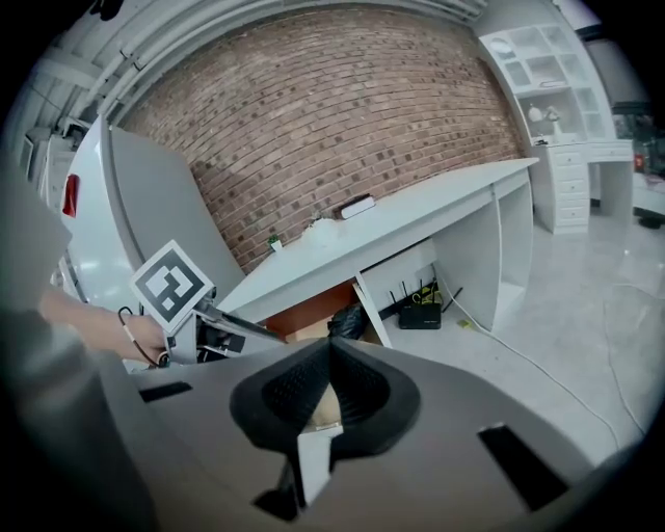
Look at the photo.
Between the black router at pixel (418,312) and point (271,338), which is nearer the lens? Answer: point (271,338)
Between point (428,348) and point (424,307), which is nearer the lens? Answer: point (428,348)
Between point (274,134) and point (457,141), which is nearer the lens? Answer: point (274,134)
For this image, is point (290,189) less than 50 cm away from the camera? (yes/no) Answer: no
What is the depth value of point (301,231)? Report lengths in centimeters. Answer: about 84.5 cm
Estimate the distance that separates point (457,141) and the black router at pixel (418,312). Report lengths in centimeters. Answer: about 123.2 cm
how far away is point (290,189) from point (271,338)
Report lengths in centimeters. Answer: about 78.1 cm
